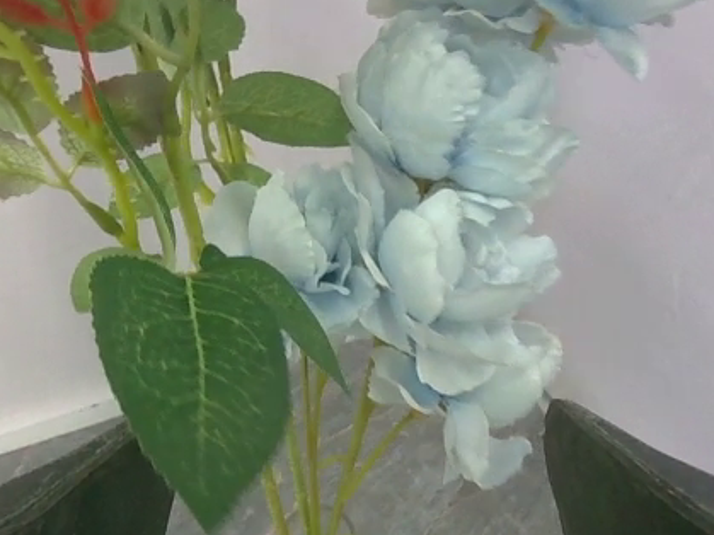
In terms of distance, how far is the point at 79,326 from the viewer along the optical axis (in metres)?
0.54

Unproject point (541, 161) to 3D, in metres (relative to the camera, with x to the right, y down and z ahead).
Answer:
(0.048, -0.028, 0.176)

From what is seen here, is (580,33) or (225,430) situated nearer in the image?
(225,430)

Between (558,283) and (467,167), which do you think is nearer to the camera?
(467,167)

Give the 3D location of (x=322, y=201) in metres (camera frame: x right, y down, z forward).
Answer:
(-0.010, -0.020, 0.210)

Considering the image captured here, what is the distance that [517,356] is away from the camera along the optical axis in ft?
0.66

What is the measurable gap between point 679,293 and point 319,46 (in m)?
0.31

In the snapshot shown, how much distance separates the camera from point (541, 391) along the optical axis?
0.21m

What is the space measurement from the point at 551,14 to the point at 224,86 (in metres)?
0.09

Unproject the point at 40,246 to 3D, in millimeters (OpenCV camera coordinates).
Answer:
(-228, -15, 486)

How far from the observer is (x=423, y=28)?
176 millimetres

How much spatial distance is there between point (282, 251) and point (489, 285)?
0.06 m

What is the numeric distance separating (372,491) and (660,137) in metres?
0.34

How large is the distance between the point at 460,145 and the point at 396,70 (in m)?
0.03

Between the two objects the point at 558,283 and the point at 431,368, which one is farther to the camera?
the point at 558,283

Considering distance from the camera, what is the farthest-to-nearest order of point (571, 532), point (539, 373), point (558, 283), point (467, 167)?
point (558, 283), point (539, 373), point (467, 167), point (571, 532)

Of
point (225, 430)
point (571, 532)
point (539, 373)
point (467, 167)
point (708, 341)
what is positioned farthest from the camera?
point (708, 341)

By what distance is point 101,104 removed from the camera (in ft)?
0.43

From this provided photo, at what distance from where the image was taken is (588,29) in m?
0.17

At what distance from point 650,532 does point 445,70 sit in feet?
0.38

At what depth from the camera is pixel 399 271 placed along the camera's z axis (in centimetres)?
17.3

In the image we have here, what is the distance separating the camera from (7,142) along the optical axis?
137 millimetres

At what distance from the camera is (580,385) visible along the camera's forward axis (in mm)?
602
